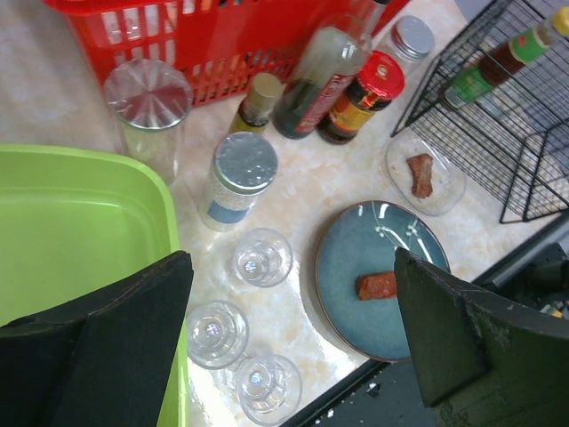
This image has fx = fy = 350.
(1) Which side of the red-lidded jar needs a block so the metal lid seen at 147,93 can't slide sideways into it, right or left, from the camera's view?
Solution: left
(2) Switching this landscape shot to portrait by rotating it 90 degrees to the left, is the red-lidded jar below or above the metal lid?
Solution: above
(3) Suppose a fan blew on the lime-green tray seen at 87,213 from the side that faces the centre of the picture. Which way would it get pushed, right or left?
Solution: left
(4) Swinging the camera to the right, is the lime-green tray seen at 87,213 lost from view earlier or later than the middle of the current shot?
Solution: earlier
